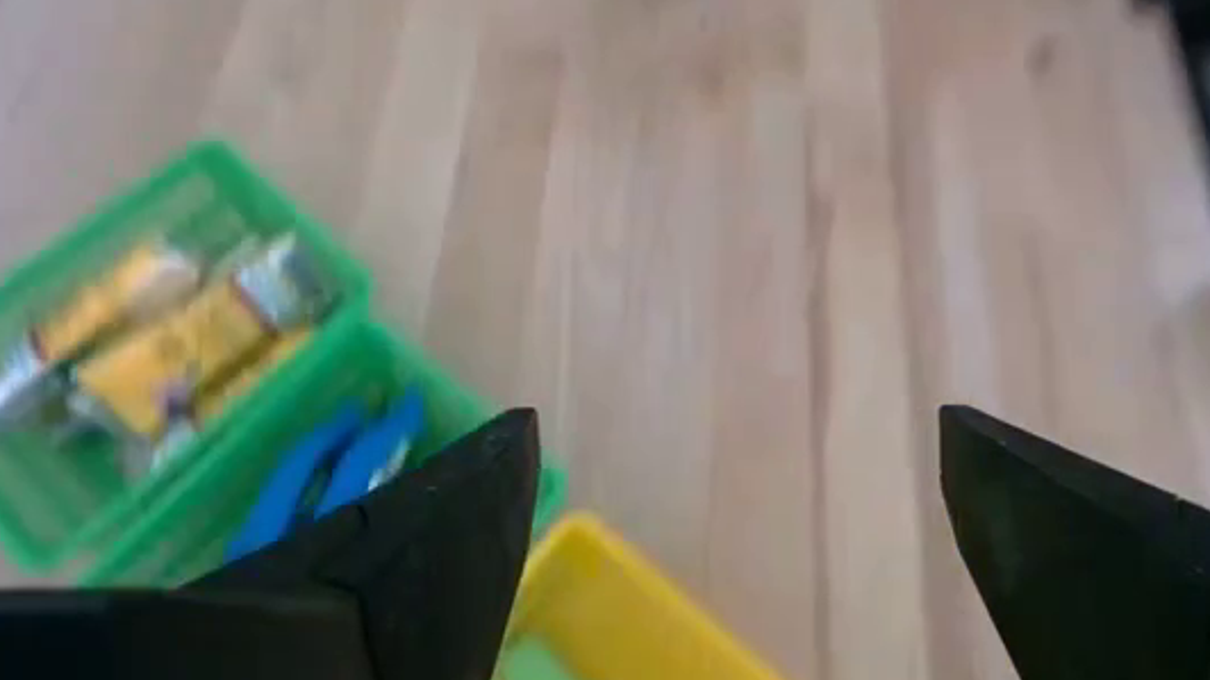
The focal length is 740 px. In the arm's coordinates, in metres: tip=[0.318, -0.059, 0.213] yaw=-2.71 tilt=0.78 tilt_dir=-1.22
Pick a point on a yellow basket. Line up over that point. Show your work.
Yellow basket: at (624, 619)
Where the gripper would land: (647, 567)
Error right in the image ≈ -0.011 m
Error up in the image ≈ -0.020 m
Image right, in the arm's axes = (cos(yaw), sin(yaw)) = (cos(-2.71), sin(-2.71)) = (-0.908, -0.418)
Image up, in the arm's axes = (-sin(yaw), cos(yaw)) = (0.418, -0.908)
Move = error right * image right + error up * image up = -0.011 * (-0.908, -0.418) + (-0.020) * (0.418, -0.908) = (0.002, 0.023) m
Goal = tip + move = (0.318, -0.059) + (0.002, 0.023) = (0.320, -0.036) m
Distance to move = sqrt(0.002^2 + 0.023^2) = 0.023 m
Lined up before the move (within 0.02 m)? 0.023 >= 0.02, so no
